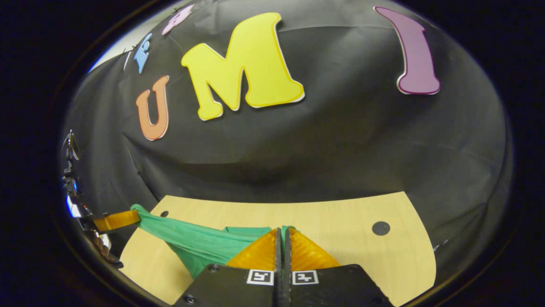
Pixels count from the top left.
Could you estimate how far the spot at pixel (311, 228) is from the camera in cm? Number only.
35.8
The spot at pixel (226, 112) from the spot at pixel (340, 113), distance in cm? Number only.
29.8
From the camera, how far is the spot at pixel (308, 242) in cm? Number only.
9.8
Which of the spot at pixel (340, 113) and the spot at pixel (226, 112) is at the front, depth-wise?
spot at pixel (340, 113)
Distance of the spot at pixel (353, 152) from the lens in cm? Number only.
35.3
